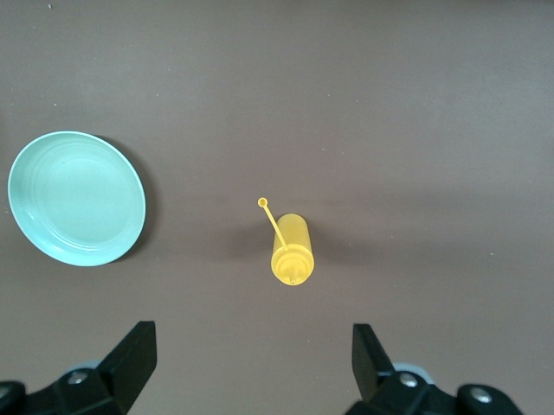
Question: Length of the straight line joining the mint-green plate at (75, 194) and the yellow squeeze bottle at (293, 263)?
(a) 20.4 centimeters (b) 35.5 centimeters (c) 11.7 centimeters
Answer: (b) 35.5 centimeters

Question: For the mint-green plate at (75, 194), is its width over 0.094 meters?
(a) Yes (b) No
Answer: (a) Yes

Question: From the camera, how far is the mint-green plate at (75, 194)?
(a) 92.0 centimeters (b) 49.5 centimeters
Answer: (b) 49.5 centimeters

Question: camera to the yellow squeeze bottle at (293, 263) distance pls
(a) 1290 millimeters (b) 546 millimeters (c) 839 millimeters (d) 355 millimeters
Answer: (d) 355 millimeters

